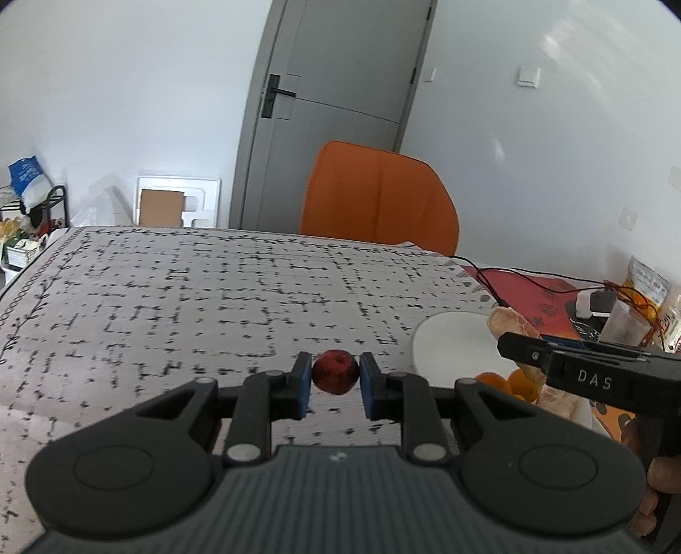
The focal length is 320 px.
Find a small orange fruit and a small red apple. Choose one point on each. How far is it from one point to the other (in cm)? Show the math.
Small orange fruit: at (497, 377), depth ≈ 24.0 cm
Small red apple: at (334, 370), depth ≈ 13.8 cm
Difference in the image plane ≈ 14.6 cm
Depth difference = 24.0 - 13.8 = 10.2 cm
Straight-line distance = √(difference in the image plane² + depth difference²) = √(14.6² + 10.2²) = 17.8 cm
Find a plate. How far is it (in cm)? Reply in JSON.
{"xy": [452, 345], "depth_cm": 30.9}
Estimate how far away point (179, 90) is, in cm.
121.3
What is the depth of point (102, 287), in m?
0.276
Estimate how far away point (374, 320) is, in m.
0.351
